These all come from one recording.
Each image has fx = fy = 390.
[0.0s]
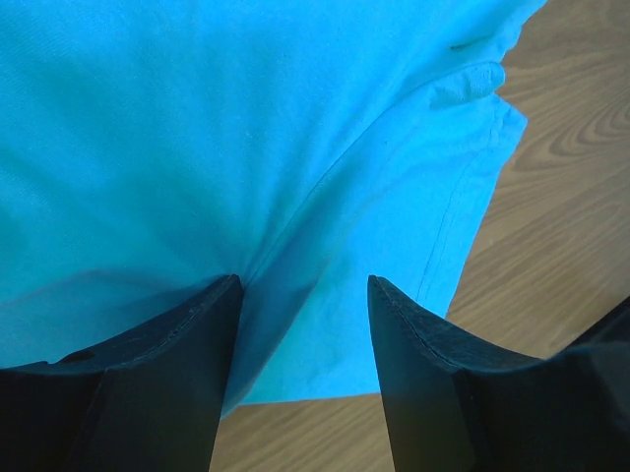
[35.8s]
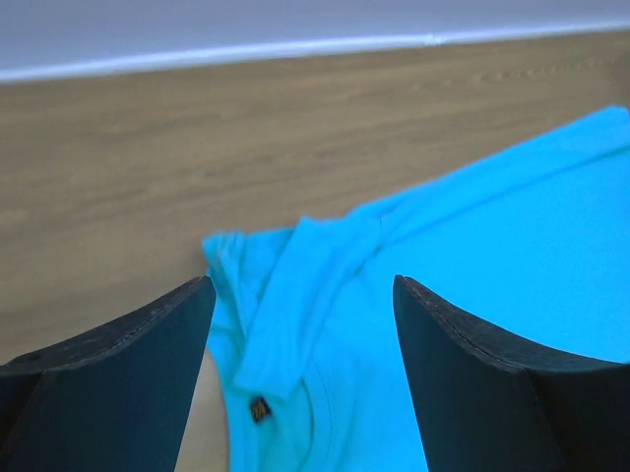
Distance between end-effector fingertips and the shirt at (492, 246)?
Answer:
about 32.4 centimeters
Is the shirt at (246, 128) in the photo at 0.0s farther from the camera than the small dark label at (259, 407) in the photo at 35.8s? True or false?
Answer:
false
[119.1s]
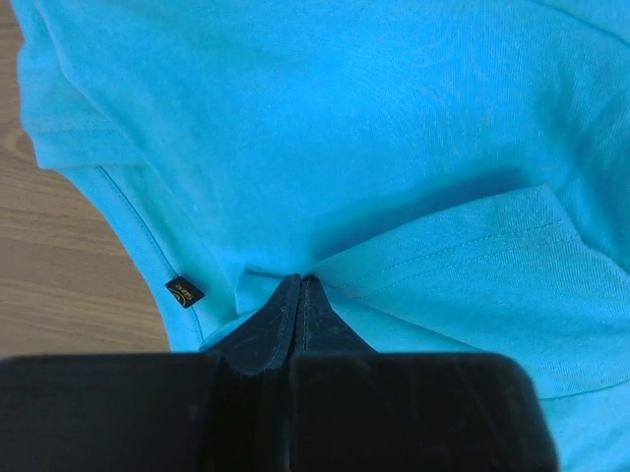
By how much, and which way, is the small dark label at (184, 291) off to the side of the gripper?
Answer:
left: 6.0 centimeters
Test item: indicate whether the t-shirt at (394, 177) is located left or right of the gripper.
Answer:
right
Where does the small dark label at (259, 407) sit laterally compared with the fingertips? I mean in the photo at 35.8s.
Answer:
left: 4.1 centimeters
